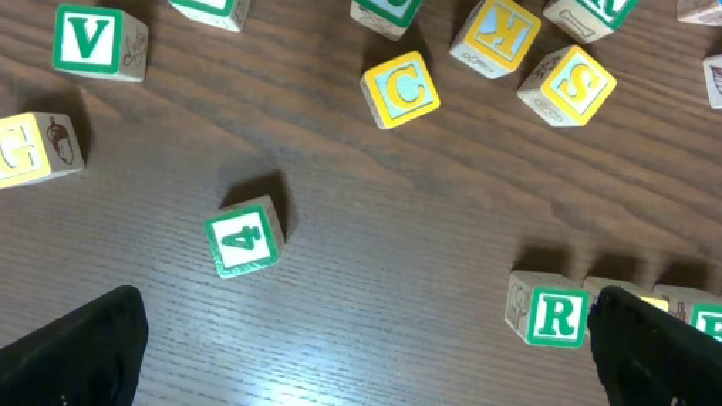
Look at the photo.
**Question:** distance left right from fingers to the yellow block at pixel (9,148), in inches? Roughly is fine.
**Answer:** Left 6in.

**Question:** How deep is the yellow block at pixel (9,148) relative to the fingertips, in the gripper's pointing direction, in inches? Roughly is fine.
**Answer:** Around 5in.

